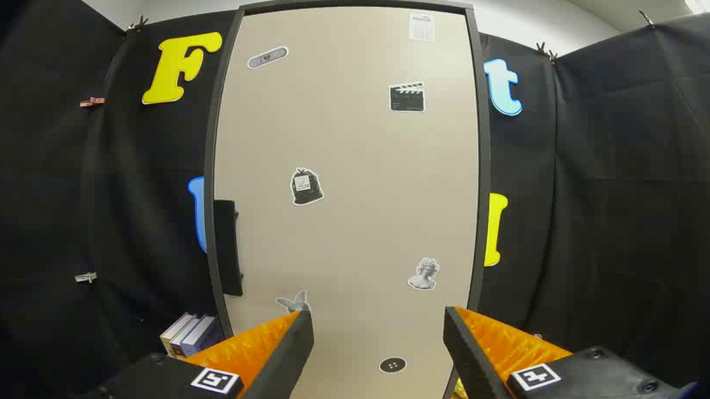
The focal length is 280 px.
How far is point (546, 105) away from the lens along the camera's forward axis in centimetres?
84.1

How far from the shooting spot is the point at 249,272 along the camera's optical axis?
0.40m

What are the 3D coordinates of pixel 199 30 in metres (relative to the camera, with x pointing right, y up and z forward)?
(-0.614, 0.722, 0.775)

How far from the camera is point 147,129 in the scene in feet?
2.58

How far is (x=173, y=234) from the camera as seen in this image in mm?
814

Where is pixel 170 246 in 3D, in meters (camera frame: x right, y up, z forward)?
(-0.630, -0.186, 0.812)

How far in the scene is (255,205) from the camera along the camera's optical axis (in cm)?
39.2

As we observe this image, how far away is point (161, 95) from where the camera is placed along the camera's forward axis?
78.4 centimetres

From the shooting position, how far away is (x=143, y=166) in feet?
2.58

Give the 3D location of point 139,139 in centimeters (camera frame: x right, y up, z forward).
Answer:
(-77.8, 23.6, 78.1)

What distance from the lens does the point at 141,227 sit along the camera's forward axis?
0.78m

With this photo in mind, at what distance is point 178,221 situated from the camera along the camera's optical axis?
32.15 inches
